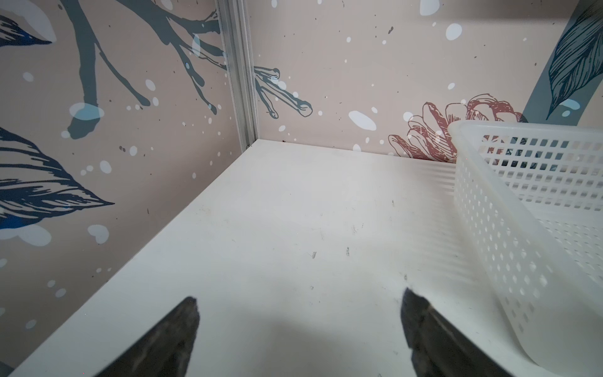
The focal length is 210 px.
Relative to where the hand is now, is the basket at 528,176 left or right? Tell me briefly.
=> From what I can see, right.
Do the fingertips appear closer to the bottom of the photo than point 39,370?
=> No.
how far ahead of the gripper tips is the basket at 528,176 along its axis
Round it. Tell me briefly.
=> About 19 cm along the axis.
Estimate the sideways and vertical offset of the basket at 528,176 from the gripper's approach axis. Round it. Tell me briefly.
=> Go 31 cm right and 3 cm down.
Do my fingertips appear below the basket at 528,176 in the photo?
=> Yes.
